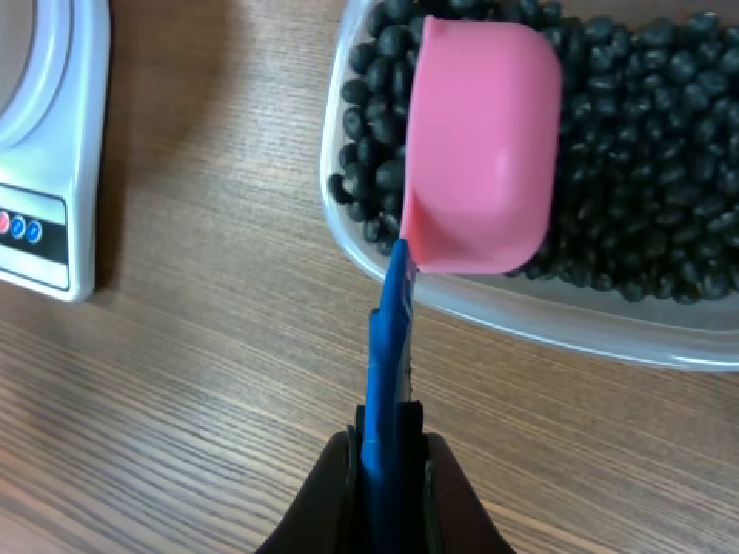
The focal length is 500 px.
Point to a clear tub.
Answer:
(642, 333)

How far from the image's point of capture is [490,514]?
9.07 inches

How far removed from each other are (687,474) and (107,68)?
34.7 centimetres

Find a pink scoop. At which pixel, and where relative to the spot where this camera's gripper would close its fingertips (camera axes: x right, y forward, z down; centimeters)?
(481, 146), offset (2.4, 3.0, -6.8)

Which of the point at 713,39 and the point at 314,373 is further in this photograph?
the point at 314,373

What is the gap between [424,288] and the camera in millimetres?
158

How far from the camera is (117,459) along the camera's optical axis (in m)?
0.320

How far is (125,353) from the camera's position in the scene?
0.308 metres

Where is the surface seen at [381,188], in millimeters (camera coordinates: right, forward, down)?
(4, 160, -28)

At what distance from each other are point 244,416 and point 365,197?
17.0cm

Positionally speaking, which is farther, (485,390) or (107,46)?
(107,46)

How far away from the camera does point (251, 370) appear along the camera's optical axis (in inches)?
10.77

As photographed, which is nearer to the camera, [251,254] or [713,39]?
[713,39]

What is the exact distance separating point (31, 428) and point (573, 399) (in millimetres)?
350

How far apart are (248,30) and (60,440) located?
0.287 meters

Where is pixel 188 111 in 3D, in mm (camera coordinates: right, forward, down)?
(-97, 273, -89)

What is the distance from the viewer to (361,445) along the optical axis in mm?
86

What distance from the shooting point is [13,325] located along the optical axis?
344 millimetres

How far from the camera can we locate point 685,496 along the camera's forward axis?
0.198 meters
